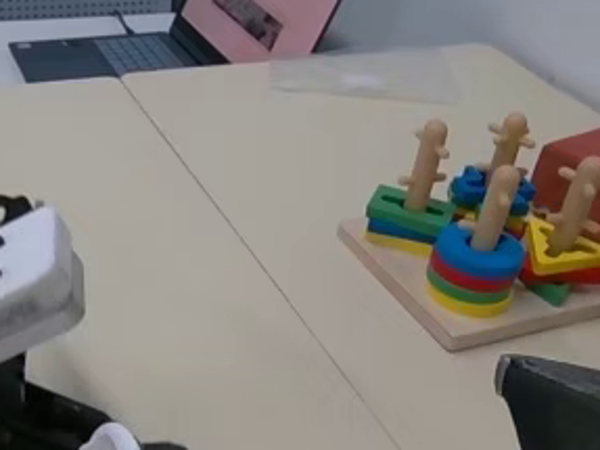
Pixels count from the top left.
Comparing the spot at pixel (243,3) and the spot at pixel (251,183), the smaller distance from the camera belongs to the spot at pixel (251,183).
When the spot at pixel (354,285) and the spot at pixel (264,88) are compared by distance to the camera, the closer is the spot at pixel (354,285).
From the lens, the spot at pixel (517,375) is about 105 millimeters away.
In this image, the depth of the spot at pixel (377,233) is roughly 541 millimeters.
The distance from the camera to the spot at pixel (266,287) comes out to 500 millimeters.
